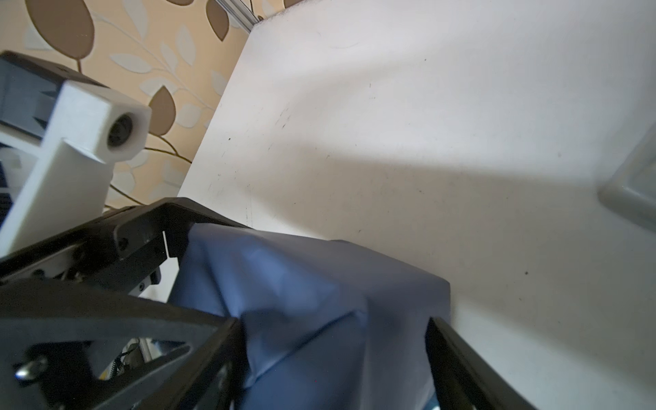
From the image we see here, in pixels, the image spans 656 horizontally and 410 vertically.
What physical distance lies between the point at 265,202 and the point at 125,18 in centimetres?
52.4

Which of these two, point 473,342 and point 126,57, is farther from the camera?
point 126,57

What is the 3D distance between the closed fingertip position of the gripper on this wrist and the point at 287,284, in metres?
0.026

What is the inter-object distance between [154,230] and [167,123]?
545 mm

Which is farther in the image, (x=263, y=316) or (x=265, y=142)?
(x=265, y=142)

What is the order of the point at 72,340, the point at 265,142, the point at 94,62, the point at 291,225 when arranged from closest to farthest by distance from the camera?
the point at 72,340 → the point at 291,225 → the point at 265,142 → the point at 94,62

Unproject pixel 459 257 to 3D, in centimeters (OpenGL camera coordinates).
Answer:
(9.6, -4.2, -17.8)

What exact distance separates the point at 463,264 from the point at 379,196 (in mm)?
93

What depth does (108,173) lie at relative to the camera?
140 mm

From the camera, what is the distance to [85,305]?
0.087m

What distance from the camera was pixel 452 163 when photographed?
7.95 inches

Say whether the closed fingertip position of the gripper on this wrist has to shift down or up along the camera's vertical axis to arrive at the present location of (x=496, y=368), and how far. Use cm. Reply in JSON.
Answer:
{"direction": "down", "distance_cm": 5.2}

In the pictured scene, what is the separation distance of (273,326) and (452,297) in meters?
0.142

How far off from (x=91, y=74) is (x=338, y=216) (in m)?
0.606

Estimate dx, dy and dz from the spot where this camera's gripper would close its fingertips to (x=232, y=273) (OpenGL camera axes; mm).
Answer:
(-48, 18, -13)

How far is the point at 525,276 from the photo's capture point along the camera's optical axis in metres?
0.153

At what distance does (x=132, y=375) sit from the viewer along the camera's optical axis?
4.03 inches

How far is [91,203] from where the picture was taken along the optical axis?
0.138 m

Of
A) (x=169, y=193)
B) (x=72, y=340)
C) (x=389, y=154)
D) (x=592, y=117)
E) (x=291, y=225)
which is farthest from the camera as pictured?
(x=169, y=193)

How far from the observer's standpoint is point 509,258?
0.160 metres

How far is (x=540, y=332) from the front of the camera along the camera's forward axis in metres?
0.141

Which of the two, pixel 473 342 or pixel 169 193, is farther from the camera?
pixel 169 193

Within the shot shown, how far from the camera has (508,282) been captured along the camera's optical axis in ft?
0.515

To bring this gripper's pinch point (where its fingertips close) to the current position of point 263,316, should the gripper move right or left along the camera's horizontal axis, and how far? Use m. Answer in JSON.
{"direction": "left", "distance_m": 0.028}

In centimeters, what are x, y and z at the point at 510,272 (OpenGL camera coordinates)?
(12.0, -4.8, -15.8)

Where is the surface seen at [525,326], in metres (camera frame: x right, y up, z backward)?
(0.121, -0.076, -0.146)

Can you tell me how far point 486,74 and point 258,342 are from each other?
0.853 ft
